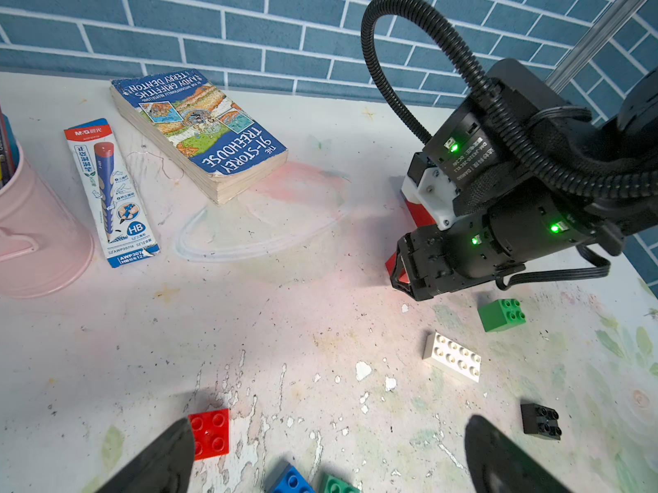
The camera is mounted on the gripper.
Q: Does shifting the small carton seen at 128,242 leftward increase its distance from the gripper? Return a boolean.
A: True
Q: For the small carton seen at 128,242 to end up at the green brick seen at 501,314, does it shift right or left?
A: Right.
